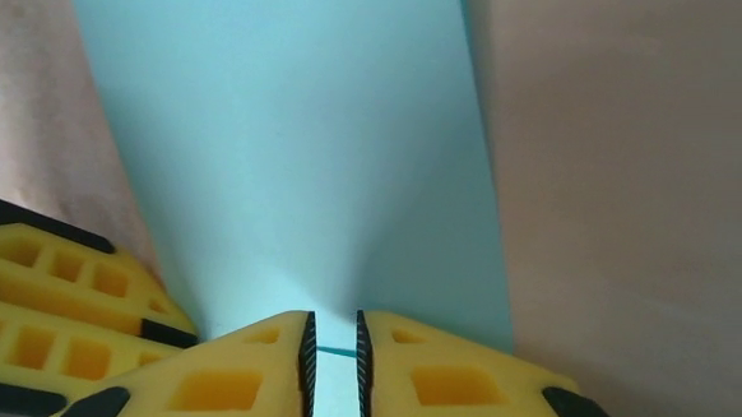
Q: With respect to the gripper, is the paper at (267, 3) located on the left or on the right?
A: Left.
Q: How far forward until the jaws are level with the paper at (267, 3)?
A: 1.1 in.
